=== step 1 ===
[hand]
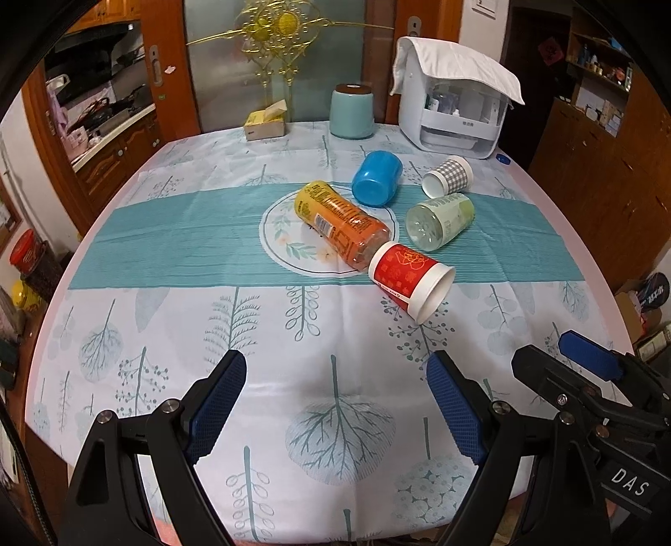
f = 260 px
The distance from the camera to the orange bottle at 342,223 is 290 mm.
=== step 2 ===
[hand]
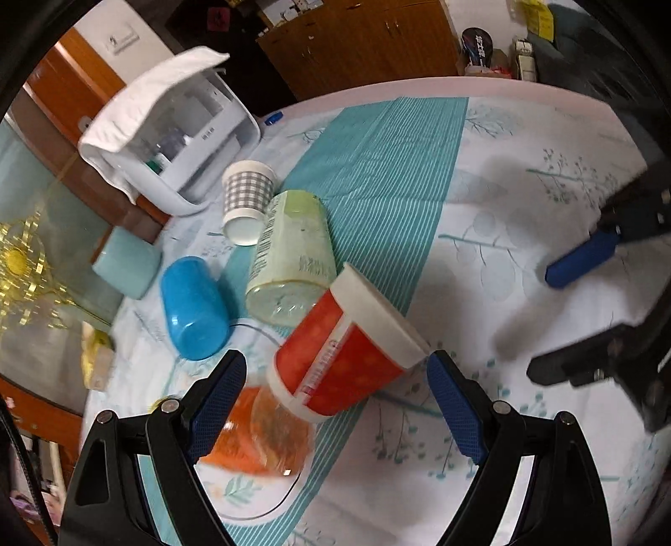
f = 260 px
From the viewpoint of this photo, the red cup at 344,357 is 114 mm away.
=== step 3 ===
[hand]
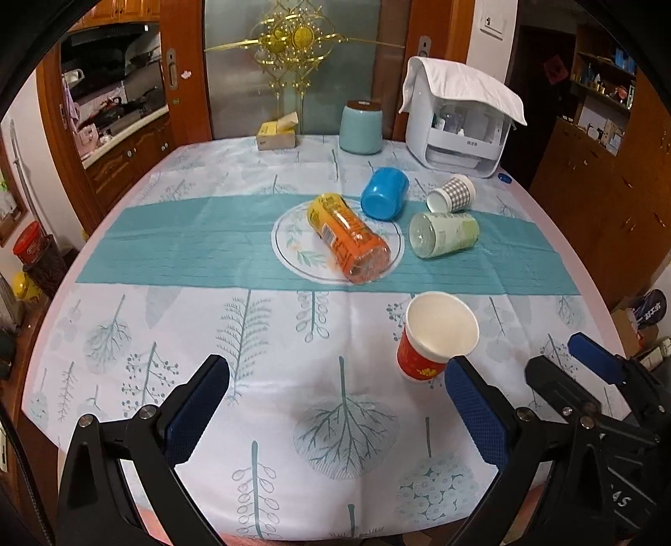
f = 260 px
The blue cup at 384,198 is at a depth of 385 mm.
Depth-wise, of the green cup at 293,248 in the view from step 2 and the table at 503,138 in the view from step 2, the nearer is the green cup.
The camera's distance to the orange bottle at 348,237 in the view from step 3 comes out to 305 mm.
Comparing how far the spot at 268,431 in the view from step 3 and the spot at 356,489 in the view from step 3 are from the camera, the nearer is the spot at 356,489 in the view from step 3.
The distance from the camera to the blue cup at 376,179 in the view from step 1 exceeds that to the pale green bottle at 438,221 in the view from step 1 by 64 mm.
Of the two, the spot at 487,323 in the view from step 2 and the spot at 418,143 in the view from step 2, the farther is the spot at 418,143 in the view from step 2.
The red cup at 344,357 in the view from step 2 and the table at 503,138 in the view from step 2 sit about 285 mm from each other.
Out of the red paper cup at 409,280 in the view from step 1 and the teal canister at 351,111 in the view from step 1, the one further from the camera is the teal canister.
